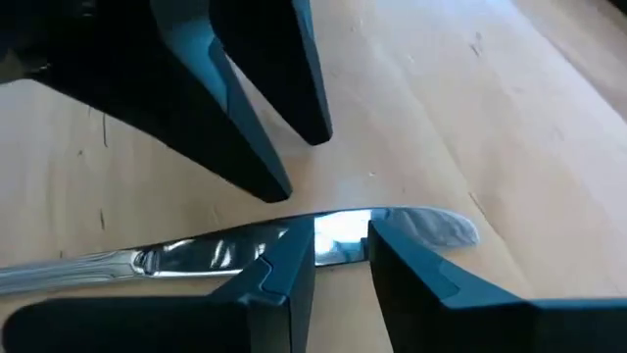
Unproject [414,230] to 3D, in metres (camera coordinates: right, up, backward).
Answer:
(0.038, -0.020, -0.119)

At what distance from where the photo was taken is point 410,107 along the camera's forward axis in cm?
14.9

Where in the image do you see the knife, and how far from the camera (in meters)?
(337,235), 0.118 meters

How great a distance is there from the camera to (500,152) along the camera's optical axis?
13.7 centimetres

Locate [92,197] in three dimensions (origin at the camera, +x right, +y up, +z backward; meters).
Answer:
(-0.088, -0.008, -0.125)

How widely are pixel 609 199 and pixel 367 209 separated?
98 millimetres

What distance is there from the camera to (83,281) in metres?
0.11

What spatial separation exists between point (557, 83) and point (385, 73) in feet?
0.28

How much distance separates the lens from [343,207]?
4.91 inches

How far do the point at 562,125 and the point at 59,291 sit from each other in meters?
0.22

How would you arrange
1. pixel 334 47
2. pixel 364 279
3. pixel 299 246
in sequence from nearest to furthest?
pixel 299 246 → pixel 364 279 → pixel 334 47

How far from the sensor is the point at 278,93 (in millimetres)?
129

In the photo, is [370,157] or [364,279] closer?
[364,279]

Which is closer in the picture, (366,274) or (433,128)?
(366,274)

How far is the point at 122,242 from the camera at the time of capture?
11.7 cm

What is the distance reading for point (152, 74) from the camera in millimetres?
70

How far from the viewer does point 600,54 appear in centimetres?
16.6

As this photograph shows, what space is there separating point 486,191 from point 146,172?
14.0 cm
